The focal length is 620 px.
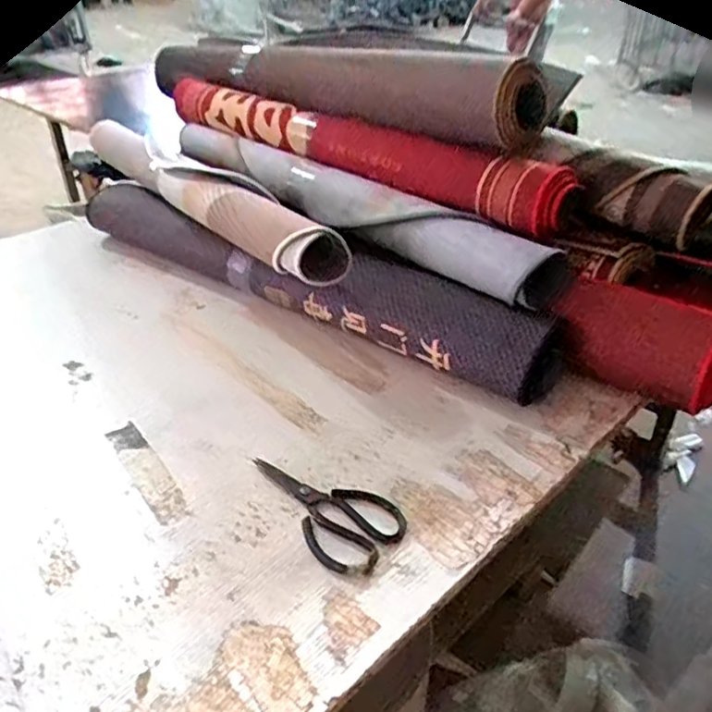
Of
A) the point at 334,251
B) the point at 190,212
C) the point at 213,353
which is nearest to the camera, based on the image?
the point at 334,251

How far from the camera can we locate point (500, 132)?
91.4 cm

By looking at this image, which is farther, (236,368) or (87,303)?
(87,303)

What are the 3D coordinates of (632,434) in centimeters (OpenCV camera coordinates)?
(78.5, 22.2, 177.1)

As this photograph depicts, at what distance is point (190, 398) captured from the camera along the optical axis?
876mm

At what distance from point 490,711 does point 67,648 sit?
0.91 m

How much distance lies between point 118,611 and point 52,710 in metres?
0.10

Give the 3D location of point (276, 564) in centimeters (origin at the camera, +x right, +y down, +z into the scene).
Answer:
(-8.5, 22.2, 66.5)

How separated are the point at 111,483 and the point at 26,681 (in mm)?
242

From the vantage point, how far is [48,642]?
594 millimetres

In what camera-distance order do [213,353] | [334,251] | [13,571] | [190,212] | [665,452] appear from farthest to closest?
[665,452] → [190,212] → [213,353] → [334,251] → [13,571]

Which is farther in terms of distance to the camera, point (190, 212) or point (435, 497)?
point (190, 212)

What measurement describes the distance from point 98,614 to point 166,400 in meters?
0.32

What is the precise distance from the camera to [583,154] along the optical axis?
43.76 inches

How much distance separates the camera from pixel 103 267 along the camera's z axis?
3.950 feet

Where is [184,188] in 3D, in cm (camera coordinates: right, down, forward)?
(-30.1, -29.4, 109.3)

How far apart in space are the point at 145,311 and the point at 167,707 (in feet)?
2.21

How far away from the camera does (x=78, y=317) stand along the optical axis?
106.7 centimetres

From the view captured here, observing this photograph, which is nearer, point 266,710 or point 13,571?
point 266,710

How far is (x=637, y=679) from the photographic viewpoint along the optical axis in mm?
1264

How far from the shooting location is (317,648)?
0.59 m

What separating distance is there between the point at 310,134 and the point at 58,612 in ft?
2.93

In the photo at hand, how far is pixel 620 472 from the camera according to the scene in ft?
5.72
